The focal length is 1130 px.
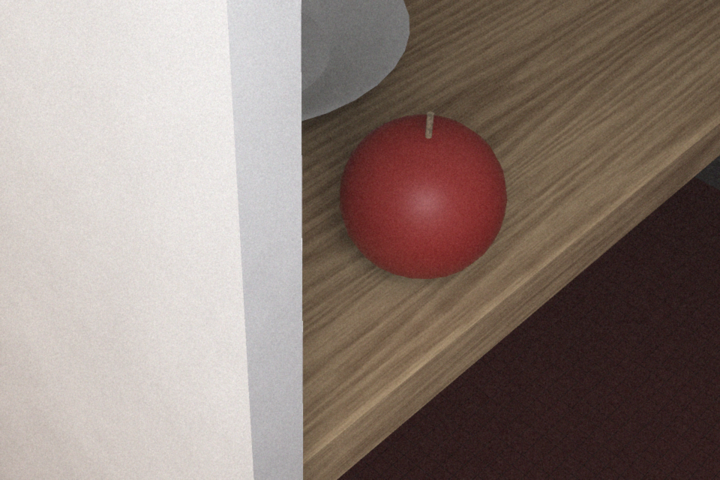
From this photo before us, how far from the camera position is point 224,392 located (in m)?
0.314

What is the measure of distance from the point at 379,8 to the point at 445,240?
0.594 ft

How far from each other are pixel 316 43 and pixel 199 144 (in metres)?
0.295

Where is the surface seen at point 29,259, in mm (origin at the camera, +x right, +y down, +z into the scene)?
(-109, 6, 374)

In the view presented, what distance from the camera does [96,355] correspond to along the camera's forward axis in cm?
37.4

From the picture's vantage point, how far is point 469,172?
399 millimetres

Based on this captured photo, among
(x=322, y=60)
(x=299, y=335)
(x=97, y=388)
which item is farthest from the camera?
(x=322, y=60)

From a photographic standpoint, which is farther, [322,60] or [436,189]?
[322,60]

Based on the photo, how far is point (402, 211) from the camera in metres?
0.396

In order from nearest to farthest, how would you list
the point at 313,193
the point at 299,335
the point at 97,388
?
the point at 299,335 → the point at 97,388 → the point at 313,193

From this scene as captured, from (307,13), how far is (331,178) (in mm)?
120

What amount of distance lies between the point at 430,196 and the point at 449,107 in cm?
12.9

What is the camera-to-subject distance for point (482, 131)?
0.502 m

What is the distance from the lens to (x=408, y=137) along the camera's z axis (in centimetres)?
40.5

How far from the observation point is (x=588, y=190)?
0.475 meters

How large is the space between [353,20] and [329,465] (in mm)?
240

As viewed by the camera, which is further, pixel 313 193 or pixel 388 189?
pixel 313 193

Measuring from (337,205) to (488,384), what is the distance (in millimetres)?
1025

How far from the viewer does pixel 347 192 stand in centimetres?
41.1

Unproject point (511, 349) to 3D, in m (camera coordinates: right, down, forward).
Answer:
(0.201, 0.146, 1.497)

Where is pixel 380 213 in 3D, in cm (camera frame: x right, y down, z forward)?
(0.7, -0.9, 39.9)

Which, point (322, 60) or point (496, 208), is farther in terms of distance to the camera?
point (322, 60)

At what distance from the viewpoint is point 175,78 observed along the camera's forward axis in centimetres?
24.8
